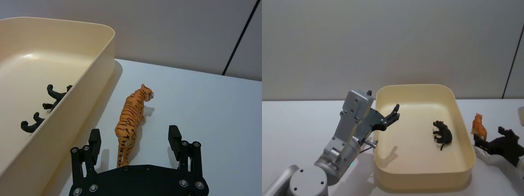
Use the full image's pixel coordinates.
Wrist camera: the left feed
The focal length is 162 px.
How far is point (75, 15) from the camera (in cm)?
32.2
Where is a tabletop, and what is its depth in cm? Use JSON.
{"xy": [213, 106], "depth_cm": 26.5}
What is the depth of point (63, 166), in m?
0.188
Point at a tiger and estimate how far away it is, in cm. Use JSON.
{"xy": [133, 112], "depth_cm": 18.8}
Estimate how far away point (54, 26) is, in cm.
32.0
